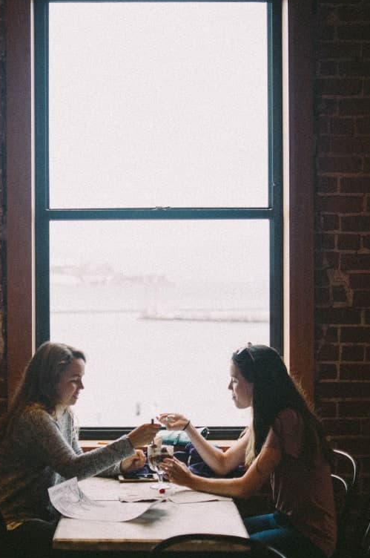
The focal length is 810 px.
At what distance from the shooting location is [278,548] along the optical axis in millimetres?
2894

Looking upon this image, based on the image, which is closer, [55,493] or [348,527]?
[55,493]

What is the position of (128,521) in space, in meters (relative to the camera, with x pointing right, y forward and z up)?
(-0.19, 2.64, -0.81)

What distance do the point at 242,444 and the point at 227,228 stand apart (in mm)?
1082

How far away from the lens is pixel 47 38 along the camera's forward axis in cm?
395

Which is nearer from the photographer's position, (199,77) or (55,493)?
(55,493)

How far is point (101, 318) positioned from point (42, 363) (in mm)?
634

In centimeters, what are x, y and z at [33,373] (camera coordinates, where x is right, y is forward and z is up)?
(-63, 331, -39)

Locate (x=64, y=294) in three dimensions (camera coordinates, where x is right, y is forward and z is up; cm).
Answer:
(-58, 389, -8)

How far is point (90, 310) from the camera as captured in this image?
3.88 m

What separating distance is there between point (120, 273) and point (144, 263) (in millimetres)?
127

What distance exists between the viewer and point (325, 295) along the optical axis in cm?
376

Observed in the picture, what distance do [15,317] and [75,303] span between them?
34 cm

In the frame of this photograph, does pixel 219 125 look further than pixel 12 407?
Yes

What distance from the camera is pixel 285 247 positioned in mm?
3833

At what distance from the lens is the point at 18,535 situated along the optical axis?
2.98 m

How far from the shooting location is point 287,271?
3.81m

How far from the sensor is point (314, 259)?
3.75 metres

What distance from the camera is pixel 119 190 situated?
390cm

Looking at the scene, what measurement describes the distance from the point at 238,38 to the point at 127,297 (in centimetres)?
135

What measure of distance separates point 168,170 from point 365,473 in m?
1.70
